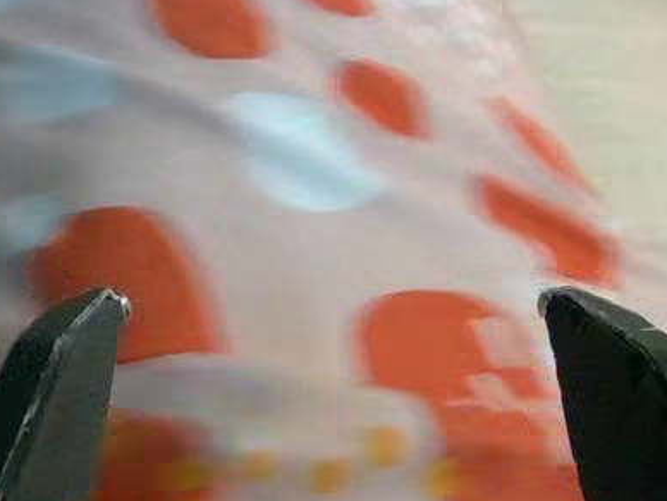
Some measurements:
Relative to the camera, the point at (97, 183) sits at a depth of 19.7 cm.
In camera coordinates, the point at (244, 265) has a depth of 20.7 cm.
The estimated depth of the point at (200, 357) from the camera is 18.0 cm.
From the look of it, the point at (104, 388) is 10.0 cm from the camera.
The point at (30, 252) is more remote from the camera than the point at (657, 379) by 9.6 cm.
